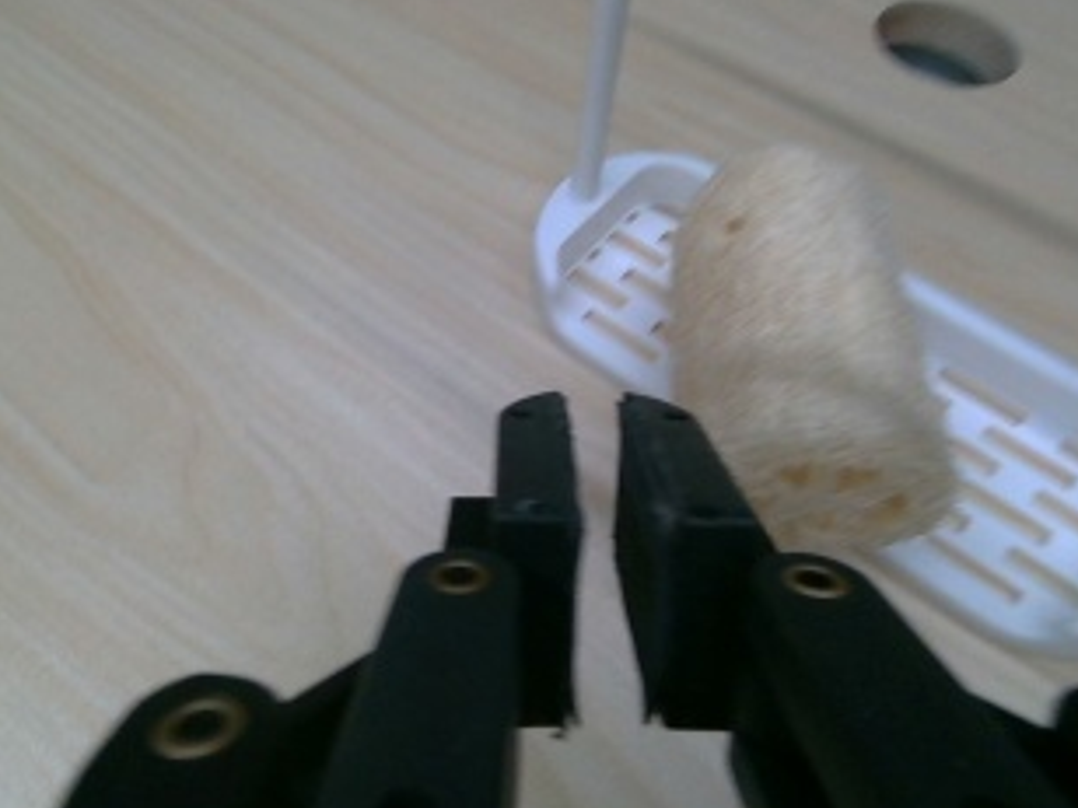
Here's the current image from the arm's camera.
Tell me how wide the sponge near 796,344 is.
About 1.8 inches.
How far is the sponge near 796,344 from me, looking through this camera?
About 5.6 inches.
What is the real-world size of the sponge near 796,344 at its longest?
About 3.4 inches.
